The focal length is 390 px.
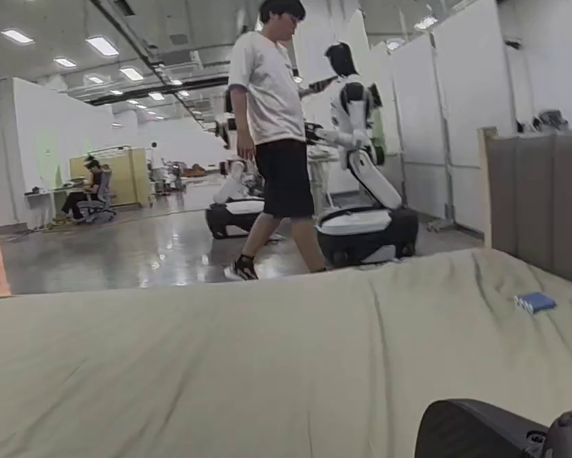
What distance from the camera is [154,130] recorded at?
795.2 centimetres

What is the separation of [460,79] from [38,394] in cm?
339.9

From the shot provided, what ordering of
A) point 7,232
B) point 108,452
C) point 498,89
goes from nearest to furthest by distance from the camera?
1. point 108,452
2. point 498,89
3. point 7,232

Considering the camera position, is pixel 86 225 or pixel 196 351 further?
pixel 86 225

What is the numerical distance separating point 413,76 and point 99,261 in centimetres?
379.5

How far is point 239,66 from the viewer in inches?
79.66

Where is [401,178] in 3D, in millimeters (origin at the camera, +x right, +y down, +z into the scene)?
(1374, -575, 4519)

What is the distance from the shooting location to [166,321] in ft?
2.80

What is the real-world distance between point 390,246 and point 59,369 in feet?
7.67

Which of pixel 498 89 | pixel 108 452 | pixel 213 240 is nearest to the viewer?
pixel 108 452

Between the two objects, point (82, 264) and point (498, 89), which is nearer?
point (498, 89)

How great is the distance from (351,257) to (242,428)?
2.25 metres

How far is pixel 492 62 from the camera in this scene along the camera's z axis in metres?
2.43

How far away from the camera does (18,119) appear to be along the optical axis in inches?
234.49

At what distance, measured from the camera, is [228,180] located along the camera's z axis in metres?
4.09

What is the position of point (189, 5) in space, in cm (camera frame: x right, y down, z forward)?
(-202.0, -522.9, 796.4)

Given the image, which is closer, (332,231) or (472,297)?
(472,297)

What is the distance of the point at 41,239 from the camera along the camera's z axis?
212.42 inches

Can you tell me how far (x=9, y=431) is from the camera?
0.42 metres

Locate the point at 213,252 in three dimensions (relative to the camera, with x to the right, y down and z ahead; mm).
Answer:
(-687, 226, 3705)

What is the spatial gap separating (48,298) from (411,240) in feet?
7.54

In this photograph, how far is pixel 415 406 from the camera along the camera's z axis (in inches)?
19.39

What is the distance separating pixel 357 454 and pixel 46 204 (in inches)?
309.29
